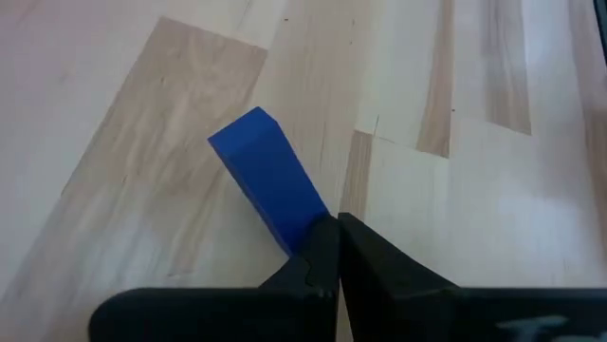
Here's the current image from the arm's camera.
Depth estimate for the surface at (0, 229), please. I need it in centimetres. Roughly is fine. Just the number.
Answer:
9
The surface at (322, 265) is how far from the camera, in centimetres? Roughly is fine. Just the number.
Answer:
7
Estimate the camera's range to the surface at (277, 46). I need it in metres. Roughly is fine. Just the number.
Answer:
0.14
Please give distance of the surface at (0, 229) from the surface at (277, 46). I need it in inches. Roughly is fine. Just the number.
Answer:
5
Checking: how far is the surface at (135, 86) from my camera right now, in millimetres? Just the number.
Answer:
115
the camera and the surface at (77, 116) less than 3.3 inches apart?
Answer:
no
